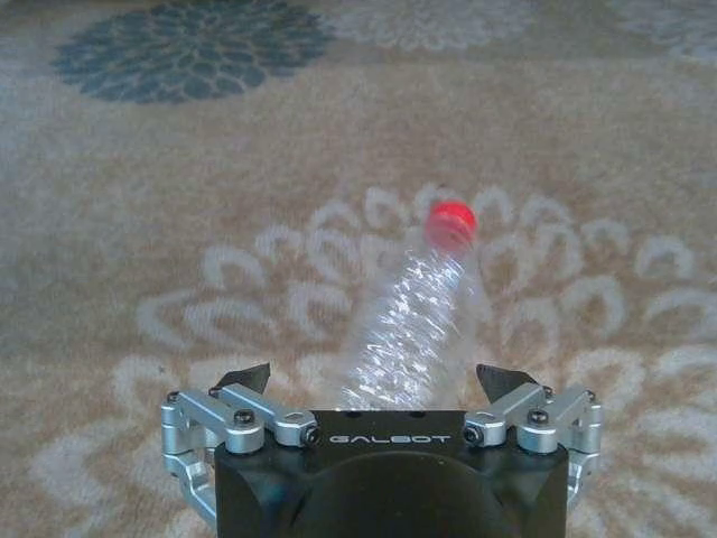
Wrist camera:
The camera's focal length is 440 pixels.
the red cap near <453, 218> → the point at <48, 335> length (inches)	11
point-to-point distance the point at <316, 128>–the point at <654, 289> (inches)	13
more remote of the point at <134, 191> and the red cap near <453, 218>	point at <134, 191>
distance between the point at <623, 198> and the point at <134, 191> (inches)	16
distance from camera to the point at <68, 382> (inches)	10
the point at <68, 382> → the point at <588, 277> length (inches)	13
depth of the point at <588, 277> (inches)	12
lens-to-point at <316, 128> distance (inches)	17
